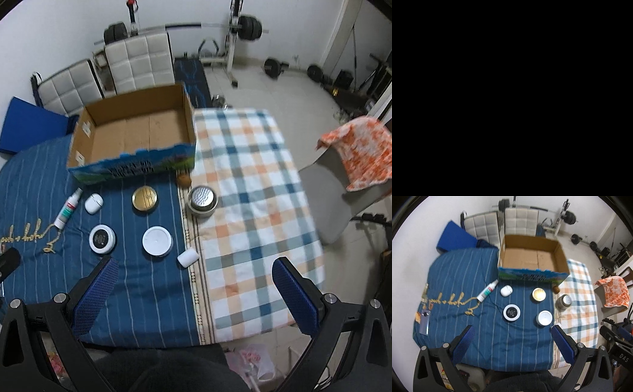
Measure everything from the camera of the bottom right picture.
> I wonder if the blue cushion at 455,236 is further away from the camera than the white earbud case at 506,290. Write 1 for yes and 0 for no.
1
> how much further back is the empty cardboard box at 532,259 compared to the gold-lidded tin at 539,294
8.4 centimeters
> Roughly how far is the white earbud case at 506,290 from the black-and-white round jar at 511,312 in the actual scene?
10.4 centimeters
